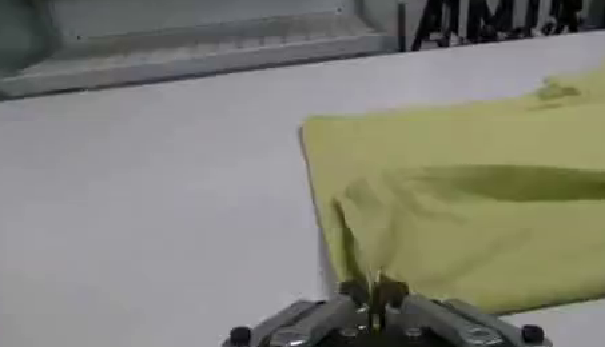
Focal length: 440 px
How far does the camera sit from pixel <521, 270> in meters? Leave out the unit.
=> 0.231
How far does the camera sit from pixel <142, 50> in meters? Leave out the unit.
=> 1.200
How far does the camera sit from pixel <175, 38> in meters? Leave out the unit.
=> 1.284
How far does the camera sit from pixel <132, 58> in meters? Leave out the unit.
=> 1.141
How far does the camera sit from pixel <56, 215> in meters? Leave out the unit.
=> 0.366
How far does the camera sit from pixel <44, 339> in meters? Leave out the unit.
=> 0.247
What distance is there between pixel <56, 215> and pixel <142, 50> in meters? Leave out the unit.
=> 0.934
